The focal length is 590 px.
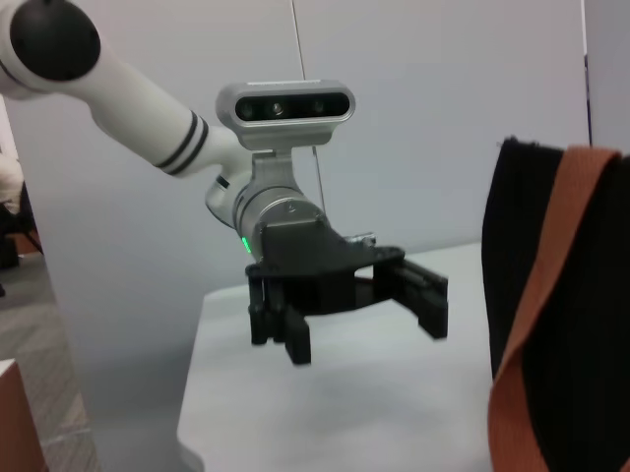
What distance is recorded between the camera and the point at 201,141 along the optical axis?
546 mm

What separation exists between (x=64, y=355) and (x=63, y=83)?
283.5cm

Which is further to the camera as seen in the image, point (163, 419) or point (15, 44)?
point (163, 419)

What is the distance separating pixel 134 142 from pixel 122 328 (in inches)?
16.84

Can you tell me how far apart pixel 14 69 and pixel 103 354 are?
21.01 inches

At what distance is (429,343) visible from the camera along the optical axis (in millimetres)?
556

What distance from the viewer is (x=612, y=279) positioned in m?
0.242

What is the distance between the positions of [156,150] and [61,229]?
1.238 feet

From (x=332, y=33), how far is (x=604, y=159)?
2.077 feet

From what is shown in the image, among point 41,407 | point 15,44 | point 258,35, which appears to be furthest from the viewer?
point 41,407

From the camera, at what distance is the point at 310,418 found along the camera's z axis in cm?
45.0

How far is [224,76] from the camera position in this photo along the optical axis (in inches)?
31.74

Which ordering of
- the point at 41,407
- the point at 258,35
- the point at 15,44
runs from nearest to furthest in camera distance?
the point at 15,44, the point at 258,35, the point at 41,407

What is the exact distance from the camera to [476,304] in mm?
641

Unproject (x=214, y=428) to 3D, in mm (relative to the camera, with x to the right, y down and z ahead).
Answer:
(-82, 145, 455)

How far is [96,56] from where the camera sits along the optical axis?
453 millimetres

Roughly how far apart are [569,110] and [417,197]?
252mm

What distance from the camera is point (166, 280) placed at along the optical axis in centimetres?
85.6

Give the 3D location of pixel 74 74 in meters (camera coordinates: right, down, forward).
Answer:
(-0.184, -0.121, 0.447)

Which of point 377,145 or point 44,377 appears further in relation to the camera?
point 44,377

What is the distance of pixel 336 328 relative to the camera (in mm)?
626

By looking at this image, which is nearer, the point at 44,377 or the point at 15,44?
the point at 15,44

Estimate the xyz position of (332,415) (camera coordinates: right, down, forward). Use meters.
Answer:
(0.008, 0.135, 0.451)
